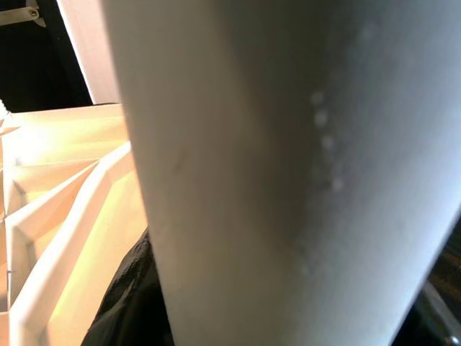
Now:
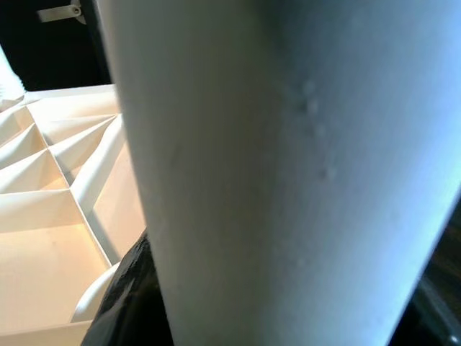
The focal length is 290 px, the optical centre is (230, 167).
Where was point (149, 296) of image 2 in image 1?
on the gripper
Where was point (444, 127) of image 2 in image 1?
out of view
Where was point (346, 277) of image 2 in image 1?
out of view
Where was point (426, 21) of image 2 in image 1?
out of view
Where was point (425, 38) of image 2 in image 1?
out of view
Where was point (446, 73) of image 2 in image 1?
out of view
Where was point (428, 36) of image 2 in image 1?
out of view
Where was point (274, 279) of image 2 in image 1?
out of view
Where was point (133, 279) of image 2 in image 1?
on the gripper
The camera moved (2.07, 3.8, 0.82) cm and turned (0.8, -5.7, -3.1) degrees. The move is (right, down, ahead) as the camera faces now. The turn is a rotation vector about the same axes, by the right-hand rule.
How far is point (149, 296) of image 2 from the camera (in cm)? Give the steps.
In image 1: it moves with the camera, so can't triangulate
Estimated depth ≈ 6.1 cm
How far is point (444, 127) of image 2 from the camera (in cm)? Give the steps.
In image 1: out of view, so can't triangulate
Estimated depth ≈ 4.5 cm
